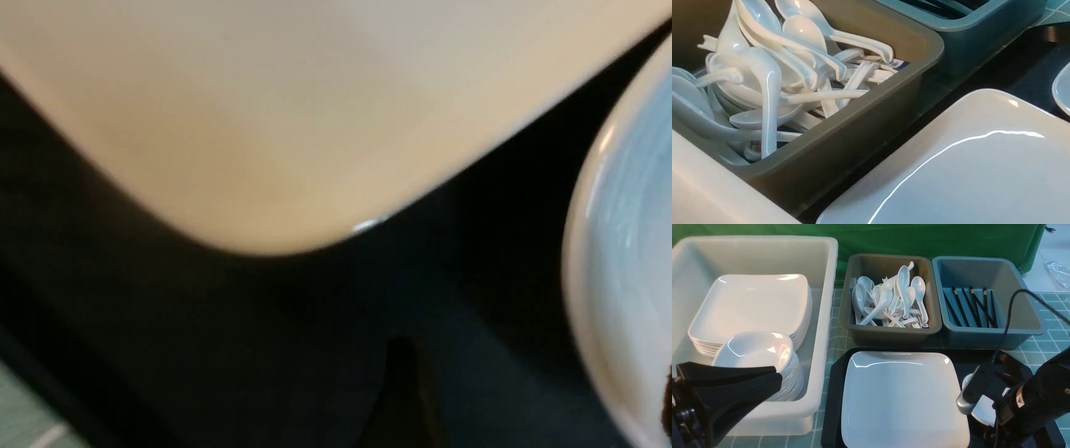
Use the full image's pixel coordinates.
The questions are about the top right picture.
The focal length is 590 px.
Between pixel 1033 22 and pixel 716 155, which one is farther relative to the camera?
pixel 1033 22

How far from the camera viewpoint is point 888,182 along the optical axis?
0.508 m

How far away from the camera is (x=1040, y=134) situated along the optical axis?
20.70 inches

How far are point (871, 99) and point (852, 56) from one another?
10.4 centimetres

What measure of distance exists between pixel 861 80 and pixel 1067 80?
19.9 cm

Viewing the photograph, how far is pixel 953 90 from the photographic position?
605mm

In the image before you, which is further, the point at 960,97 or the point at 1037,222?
the point at 960,97

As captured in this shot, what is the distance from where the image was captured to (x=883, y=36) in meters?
0.576

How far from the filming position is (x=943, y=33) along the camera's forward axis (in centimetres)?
54.8

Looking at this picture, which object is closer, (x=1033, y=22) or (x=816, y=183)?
(x=816, y=183)

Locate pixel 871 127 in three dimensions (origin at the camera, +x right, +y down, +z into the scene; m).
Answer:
(0.001, 0.013, 0.511)

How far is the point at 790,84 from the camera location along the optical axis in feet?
1.747

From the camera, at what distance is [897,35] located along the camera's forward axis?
0.557 meters

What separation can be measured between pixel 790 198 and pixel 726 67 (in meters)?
0.147

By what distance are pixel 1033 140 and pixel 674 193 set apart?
0.990 feet

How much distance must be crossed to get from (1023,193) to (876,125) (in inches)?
5.42

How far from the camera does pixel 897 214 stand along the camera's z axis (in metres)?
0.485

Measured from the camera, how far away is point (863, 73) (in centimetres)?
54.9

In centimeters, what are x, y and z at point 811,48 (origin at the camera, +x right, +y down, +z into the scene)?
(-5.6, -6.0, 56.5)

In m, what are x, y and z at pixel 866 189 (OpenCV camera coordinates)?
(-0.003, 0.065, 0.501)
